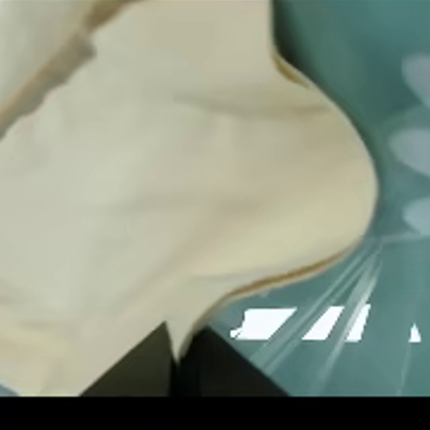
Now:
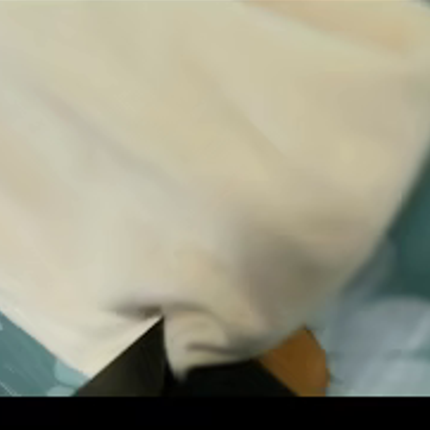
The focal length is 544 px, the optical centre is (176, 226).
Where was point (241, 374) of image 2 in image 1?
on the gripper
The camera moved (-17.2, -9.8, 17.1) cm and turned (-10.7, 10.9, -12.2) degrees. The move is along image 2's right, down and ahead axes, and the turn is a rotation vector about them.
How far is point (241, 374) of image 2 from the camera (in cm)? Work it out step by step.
Same point in image 1: it moves with the camera, so can't triangulate
Depth by eye: about 14.1 cm
